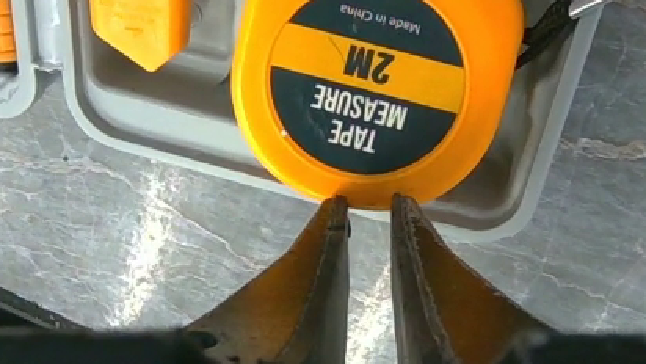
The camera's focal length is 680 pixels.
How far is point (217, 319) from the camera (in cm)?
8.1
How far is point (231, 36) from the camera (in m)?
0.176
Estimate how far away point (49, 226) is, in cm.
22.8
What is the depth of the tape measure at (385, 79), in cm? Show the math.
True span ≈ 5.4 cm
Endpoints: (239, 41), (503, 110)
Span in pixels = √((503 - 239)² + (110 - 41)²) = 273 px
Distance from the camera = focal length × true span / span in pixels = 680 × 5.4 / 273 = 13.5 cm
